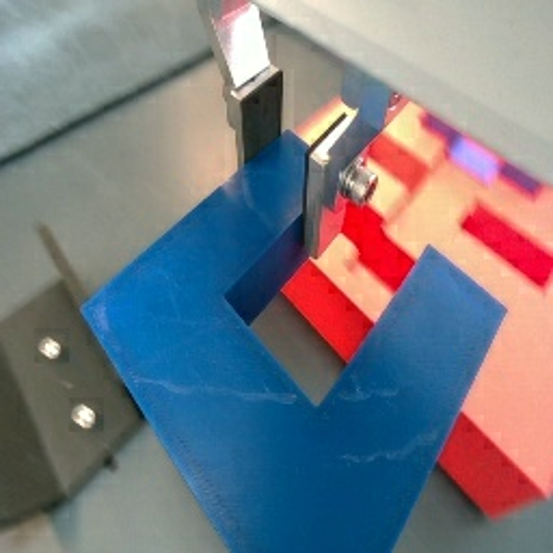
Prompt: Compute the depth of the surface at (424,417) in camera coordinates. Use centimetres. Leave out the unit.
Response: 10.1

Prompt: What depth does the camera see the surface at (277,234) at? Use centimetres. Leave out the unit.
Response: 12.9

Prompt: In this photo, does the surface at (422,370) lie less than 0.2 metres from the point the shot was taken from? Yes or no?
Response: yes

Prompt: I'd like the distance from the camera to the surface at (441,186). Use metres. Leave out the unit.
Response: 0.280

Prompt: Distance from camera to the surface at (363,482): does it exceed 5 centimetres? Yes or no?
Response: yes

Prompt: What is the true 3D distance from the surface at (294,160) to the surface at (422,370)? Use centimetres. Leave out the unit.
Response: 8.3

